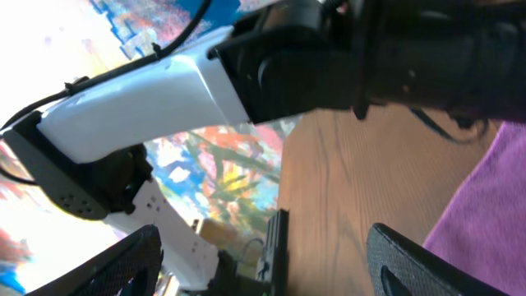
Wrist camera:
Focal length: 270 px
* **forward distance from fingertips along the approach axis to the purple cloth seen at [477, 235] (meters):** 0.111
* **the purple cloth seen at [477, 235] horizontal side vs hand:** right
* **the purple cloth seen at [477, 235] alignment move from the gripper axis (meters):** right: 0.193 / down: 0.099
